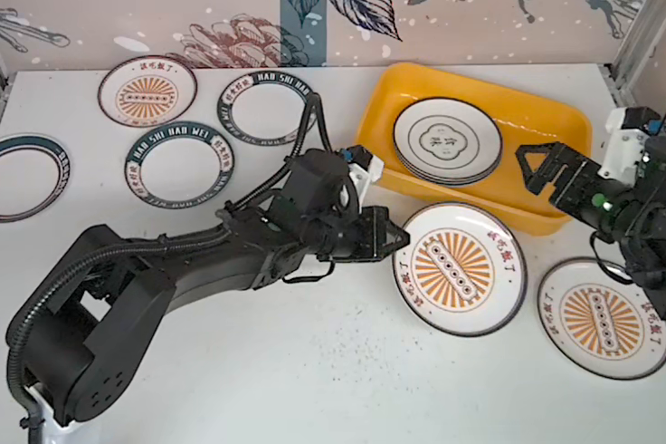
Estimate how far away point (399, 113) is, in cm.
112.3
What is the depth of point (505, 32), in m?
1.215
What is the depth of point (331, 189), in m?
0.740
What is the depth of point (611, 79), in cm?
125.0
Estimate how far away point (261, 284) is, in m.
0.692
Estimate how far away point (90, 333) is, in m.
0.501
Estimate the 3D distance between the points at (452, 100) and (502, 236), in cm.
32.3
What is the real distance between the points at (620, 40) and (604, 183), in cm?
59.6
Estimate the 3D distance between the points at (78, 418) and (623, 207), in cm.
57.9
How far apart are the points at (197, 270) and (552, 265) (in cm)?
61.9
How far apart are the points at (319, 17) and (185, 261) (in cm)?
71.6
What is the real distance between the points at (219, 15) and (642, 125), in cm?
70.4
